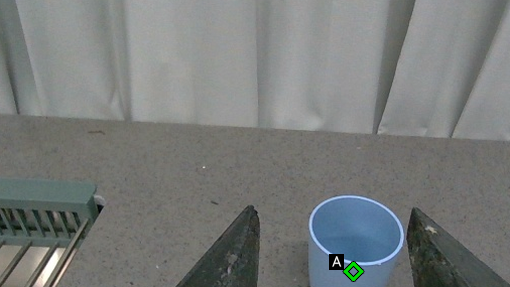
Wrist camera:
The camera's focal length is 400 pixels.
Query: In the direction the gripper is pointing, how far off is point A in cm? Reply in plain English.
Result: Moving straight along its axis, the tool tip reaches the level of point A after 14.1 centimetres.
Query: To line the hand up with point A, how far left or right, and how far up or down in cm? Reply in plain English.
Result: The end effector points straight at point A after shifting 3.7 centimetres to the right and 17.1 centimetres down.
